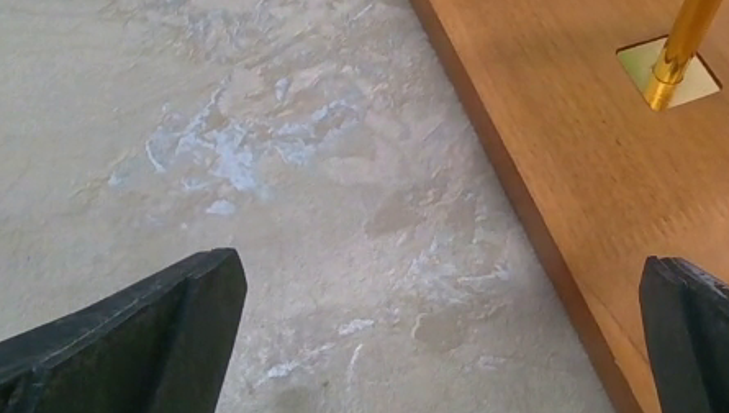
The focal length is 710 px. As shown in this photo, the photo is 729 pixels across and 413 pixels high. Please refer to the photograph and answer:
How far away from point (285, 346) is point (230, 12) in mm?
123

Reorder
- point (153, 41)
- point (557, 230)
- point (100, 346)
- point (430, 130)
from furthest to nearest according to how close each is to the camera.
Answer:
point (153, 41) > point (430, 130) > point (557, 230) > point (100, 346)

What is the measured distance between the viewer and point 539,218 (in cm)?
18.7

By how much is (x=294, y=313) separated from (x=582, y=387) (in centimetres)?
7.9

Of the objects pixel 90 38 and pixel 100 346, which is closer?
pixel 100 346

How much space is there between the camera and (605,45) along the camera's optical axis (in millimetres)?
210

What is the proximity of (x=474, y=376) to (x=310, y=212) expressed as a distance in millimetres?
67

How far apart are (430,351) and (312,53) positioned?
0.110 m

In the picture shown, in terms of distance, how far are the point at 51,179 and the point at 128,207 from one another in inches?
1.03

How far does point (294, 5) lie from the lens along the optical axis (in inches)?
9.95

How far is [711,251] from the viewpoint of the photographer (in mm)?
175

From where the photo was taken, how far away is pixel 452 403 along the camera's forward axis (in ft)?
0.601

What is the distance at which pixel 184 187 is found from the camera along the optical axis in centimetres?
22.0

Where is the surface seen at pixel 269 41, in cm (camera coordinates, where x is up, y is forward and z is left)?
(5.6, 24.6, 3.2)

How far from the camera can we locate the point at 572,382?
18.3 centimetres

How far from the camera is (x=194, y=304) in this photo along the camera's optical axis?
0.441 feet

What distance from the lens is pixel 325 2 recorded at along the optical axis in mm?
253

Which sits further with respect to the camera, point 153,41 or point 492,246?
point 153,41

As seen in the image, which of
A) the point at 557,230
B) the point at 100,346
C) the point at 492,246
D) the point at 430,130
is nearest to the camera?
the point at 100,346

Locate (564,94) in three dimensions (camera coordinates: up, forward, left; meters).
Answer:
(0.033, 0.202, -0.059)

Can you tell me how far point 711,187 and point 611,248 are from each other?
36 millimetres

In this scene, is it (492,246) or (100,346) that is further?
(492,246)

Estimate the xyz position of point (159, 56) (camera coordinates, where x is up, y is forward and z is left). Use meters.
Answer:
(0.050, 0.246, 0.067)
